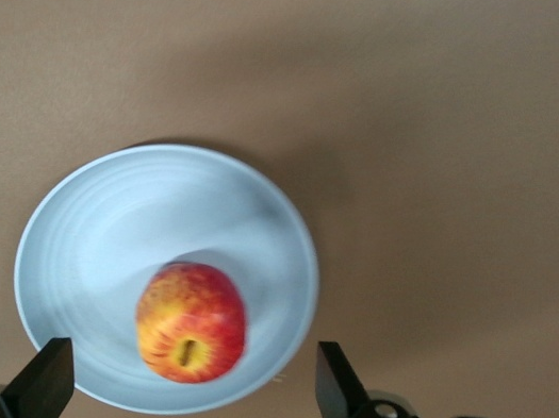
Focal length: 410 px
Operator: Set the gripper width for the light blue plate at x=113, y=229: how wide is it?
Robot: Approx. 0.200 m
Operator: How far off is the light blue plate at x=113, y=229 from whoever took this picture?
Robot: Approx. 0.279 m
